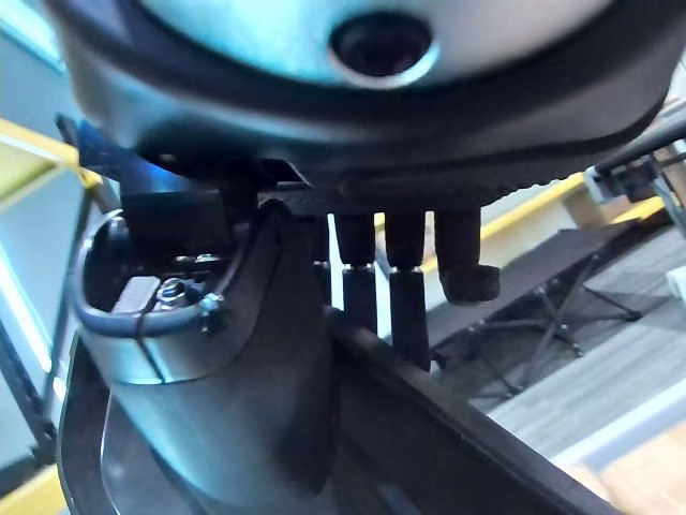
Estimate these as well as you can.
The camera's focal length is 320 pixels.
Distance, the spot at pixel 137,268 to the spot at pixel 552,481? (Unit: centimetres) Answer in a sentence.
The distance from the spot at pixel 137,268 to the spot at pixel 552,481 is 9.2 cm.
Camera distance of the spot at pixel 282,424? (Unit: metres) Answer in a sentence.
The range from the camera to the spot at pixel 282,424 is 0.067 m.
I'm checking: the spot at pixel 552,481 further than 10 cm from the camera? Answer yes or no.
No
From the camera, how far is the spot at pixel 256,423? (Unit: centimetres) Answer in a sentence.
The camera is separated from the spot at pixel 256,423 by 6.3 cm.
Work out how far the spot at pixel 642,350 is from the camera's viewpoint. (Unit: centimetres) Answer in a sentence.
Measured from the camera, the spot at pixel 642,350 is 106.5 cm away.
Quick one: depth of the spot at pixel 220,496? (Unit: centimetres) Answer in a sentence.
Relative to the camera, the spot at pixel 220,496 sits at a depth of 7.2 cm.
